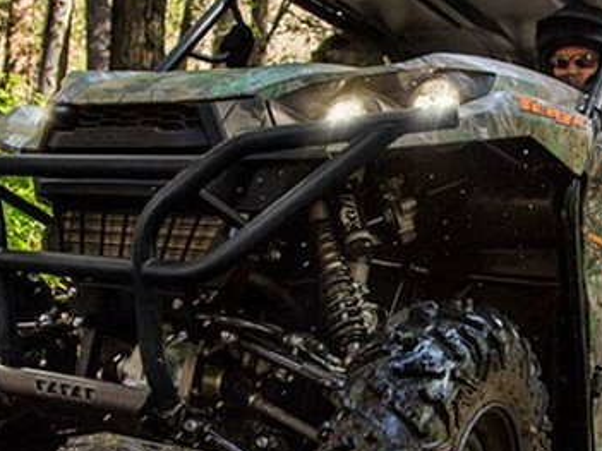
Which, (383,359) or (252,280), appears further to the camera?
(252,280)

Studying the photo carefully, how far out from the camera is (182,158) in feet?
9.40

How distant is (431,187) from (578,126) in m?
0.51

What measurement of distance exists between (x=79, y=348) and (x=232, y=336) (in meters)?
0.70

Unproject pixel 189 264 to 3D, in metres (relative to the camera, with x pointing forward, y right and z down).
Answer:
(2.72, -0.29, 0.11)

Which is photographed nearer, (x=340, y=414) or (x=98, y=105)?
(x=340, y=414)

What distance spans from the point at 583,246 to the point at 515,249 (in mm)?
430

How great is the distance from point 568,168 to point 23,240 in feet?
17.1

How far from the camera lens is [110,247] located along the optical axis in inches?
129

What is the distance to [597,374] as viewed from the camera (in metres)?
3.36

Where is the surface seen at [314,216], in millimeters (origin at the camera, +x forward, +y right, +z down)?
(2925, 44, -24)

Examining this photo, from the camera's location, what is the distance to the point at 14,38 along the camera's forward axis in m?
14.4

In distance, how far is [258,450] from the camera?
309 cm

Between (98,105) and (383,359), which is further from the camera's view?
(98,105)

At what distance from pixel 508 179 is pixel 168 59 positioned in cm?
179

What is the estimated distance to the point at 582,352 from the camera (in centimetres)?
322

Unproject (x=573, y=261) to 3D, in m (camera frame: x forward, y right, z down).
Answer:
(3.13, 0.86, 0.11)

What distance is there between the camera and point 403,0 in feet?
16.4

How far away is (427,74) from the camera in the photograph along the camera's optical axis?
289cm

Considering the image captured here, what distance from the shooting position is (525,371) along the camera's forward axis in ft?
9.39

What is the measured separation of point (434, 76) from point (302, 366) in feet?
2.95
